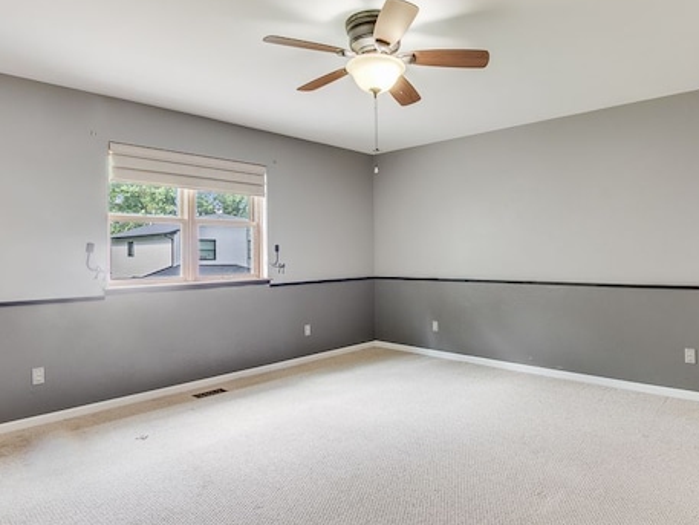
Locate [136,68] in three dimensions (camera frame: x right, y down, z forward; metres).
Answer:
(-1.42, -1.31, 3.22)

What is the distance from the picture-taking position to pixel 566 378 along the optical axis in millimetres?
4264

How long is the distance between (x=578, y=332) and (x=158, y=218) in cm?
391

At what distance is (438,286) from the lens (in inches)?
208

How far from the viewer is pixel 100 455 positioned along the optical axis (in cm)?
291

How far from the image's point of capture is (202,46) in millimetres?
2882

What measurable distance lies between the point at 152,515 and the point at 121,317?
6.69ft

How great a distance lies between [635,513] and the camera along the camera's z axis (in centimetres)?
206

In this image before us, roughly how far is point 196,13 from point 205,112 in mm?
1794

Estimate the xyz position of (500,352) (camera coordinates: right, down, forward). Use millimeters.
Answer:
(1568, 926, 4756)

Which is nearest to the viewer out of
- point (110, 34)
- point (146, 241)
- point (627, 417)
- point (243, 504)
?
point (243, 504)

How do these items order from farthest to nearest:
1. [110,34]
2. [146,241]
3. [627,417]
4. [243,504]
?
1. [146,241]
2. [627,417]
3. [110,34]
4. [243,504]

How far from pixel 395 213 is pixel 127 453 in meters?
3.82

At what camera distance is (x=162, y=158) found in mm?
4104

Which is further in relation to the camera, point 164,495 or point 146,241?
point 146,241

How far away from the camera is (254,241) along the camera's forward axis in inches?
193

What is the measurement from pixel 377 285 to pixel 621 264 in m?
2.81

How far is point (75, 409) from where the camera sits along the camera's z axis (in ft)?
12.0

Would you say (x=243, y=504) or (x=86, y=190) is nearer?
(x=243, y=504)

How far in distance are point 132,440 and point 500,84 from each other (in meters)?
3.56

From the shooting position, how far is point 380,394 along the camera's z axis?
3.95 metres

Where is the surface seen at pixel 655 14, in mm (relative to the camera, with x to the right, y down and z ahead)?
(1650, -1336, 2389)
